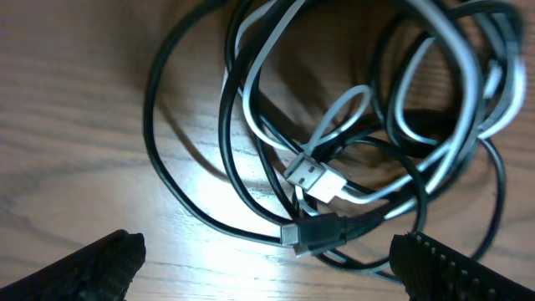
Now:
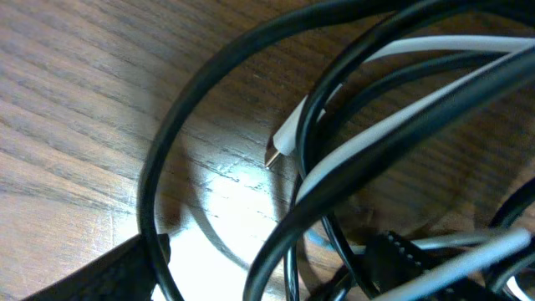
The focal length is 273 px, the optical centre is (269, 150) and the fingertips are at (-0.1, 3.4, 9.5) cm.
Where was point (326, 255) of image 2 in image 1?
[287, 150]
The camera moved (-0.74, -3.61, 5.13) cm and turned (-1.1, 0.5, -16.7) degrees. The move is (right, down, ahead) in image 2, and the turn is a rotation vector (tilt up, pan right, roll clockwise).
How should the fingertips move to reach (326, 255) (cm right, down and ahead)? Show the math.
Match in image 1: (287, 150)
Lens distortion: small
With the camera's turn undone = (287, 150) rotated by (1.1, -0.5, 16.7) degrees = (285, 150)
Disparity in y = 150 - 255 = -105 px
Pixels from centre = 150 - 150 = 0 px
Depth = (focal length * move down - pixels from centre * move ahead) / disparity = (273 * (-3.61) - 0 * 5.13) / (-105) = (-985.53 - 0) / (-105) = -985.53 / (-105) = 9.4 cm
Right of the camera = (x - centre x) * depth / focal length = (326 - 269) * 9.4 / 273 = 2.0 cm
Down from the camera = (y - centre y) * depth / focal length = (255 - 150) * 9.4 / 273 = 3.6 cm
Offset = (right, down, depth) - fingertips = (2.0, 3.6, 9.4) - (-0.1, 3.4, 9.5) = (2.1, 0.2, -0.1) cm
Between the fingers? maybe
